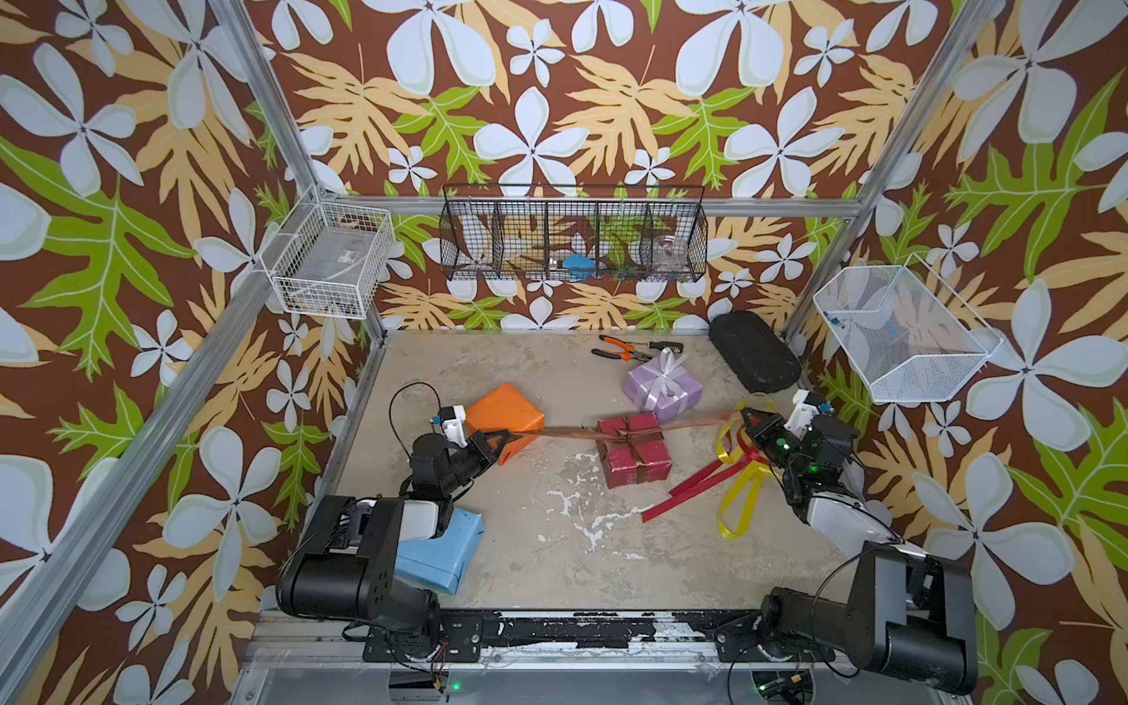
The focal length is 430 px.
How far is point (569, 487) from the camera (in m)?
0.939
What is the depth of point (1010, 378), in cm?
63.8
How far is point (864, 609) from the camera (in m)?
0.447
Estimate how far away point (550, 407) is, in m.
1.082
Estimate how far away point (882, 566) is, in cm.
44.3
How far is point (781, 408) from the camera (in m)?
1.062
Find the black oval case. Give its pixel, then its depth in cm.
(765, 362), 108.9 cm
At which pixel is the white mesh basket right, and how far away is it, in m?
(912, 339), 0.826 m
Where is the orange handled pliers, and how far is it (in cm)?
(630, 353), 116.0 cm
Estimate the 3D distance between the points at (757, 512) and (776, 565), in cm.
10.5
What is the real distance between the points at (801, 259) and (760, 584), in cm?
77.1
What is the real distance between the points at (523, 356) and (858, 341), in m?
0.822
